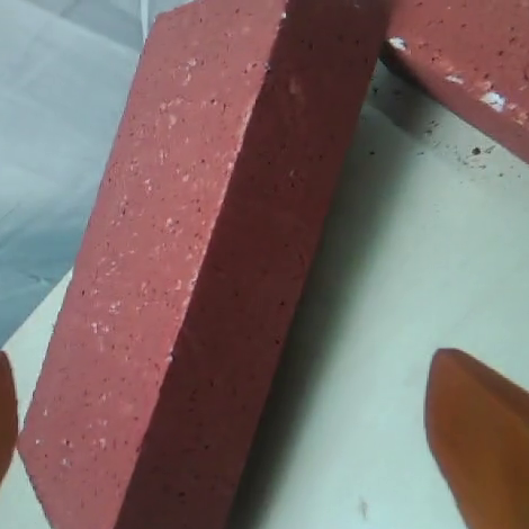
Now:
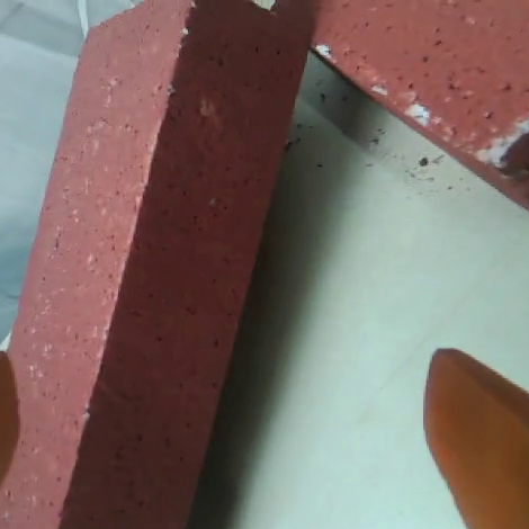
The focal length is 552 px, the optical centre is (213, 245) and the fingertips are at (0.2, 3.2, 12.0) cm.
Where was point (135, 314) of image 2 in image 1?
[219, 269]
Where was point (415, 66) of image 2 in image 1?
[491, 59]
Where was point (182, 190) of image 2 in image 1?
[268, 160]
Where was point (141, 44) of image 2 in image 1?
[229, 26]
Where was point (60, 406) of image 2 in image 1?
[135, 354]
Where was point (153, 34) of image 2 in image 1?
[244, 17]
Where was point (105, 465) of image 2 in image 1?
[180, 406]
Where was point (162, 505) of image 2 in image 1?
[224, 449]
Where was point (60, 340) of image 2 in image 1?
[132, 296]
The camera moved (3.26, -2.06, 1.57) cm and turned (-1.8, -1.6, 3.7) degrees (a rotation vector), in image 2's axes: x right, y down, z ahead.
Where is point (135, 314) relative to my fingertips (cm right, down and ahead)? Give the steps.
Same point in image 1: (219, 269)
Lens distortion: small
Without the rotation = (219, 269) rotated by (1.8, 1.6, -3.7) degrees = (235, 251)
Parallax in x = 235 - 135 = 100 px
Pixels from centre = 235 - 213 = 22 px
Depth = (focal length * move right - pixels from centre * move ahead) / parallax = (552 * 3.26 - 22 * 1.57) / 100 = (1799.52 - 34.54) / 100 = 1764.98 / 100 = 17.6 cm
Right of the camera = (x - centre x) * depth / focal length = (135 - 213) * 17.6 / 552 = -2.5 cm
Down from the camera = (y - centre y) * depth / focal length = (314 - 245) * 17.6 / 552 = 2.2 cm
From the fingertips = (right, down, depth) - fingertips = (-2.5, 2.2, 17.6) - (0.2, 3.2, 12.0) = (-2.7, -1.0, 5.6) cm
Between the fingers? no
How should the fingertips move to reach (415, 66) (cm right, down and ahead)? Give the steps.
Same point in image 1: (491, 59)
Lens distortion: small
Without the rotation = (491, 59) rotated by (1.8, 1.6, -3.7) degrees = (500, 18)
Parallax in x = 500 - 415 = 85 px
Pixels from centre = 500 - 213 = 287 px
Depth = (focal length * move right - pixels from centre * move ahead) / parallax = (552 * 3.26 - 287 * 1.57) / 85 = (1799.52 - 450.59) / 85 = 1348.93 / 85 = 15.9 cm
Right of the camera = (x - centre x) * depth / focal length = (415 - 213) * 15.9 / 552 = 5.8 cm
Down from the camera = (y - centre y) * depth / focal length = (66 - 245) * 15.9 / 552 = -5.2 cm
From the fingertips = (right, down, depth) - fingertips = (5.8, -5.2, 15.9) - (0.2, 3.2, 12.0) = (5.6, -8.4, 3.9) cm
Between the fingers? no
